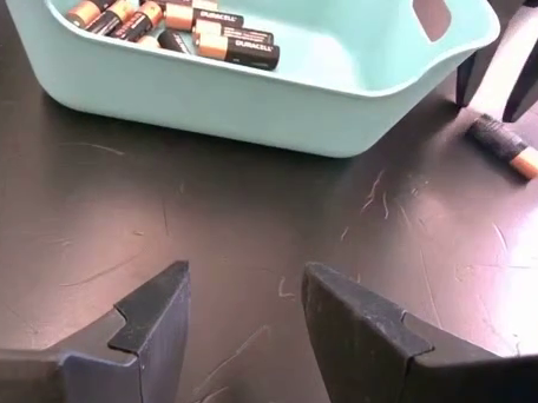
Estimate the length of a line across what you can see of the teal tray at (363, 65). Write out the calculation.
Actual size ≈ 19.7 cm
Edges: (37, 78), (443, 78)
Apparent size = 443 - 37 = 406 px
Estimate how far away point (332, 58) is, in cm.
27.3
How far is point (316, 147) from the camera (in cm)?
21.1
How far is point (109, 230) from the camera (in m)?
0.180
